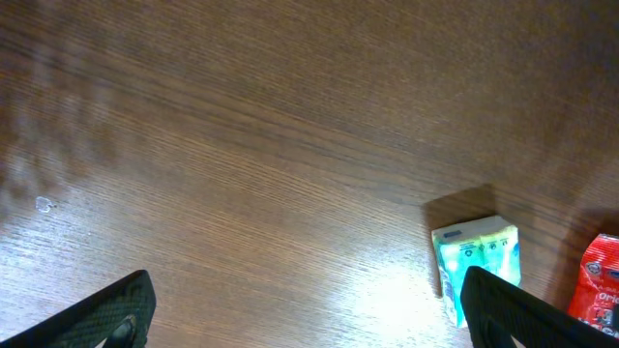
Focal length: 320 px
In which direction and by how much should the end effector translate sideways to align with the red crinkly plastic snack packet at (594, 304), in centimeters? Return JSON. Positive means right. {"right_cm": 22.1}
How far ahead of your fingertips is the red crinkly plastic snack packet at (594, 304), counting only the way the gripper faces, in centimeters? Return JSON. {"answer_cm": 10.3}
How big a vertical shift, in the tool frame, aims the gripper at the red crinkly plastic snack packet at (594, 304), in centimeters? Return JSON. Positive means down. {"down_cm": 12.5}
